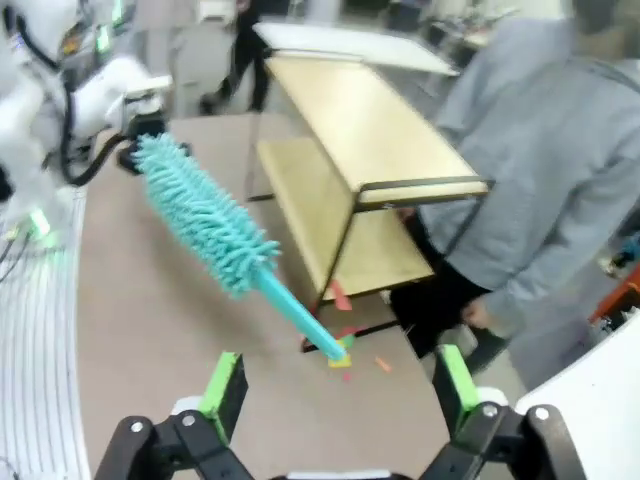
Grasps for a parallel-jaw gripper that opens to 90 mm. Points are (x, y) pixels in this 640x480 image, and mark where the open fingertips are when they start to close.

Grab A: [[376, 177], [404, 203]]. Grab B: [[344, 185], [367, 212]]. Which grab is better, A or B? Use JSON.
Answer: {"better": "A", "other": "slips"}

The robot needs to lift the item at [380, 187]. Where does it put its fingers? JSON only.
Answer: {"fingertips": [[406, 175], [424, 198]]}

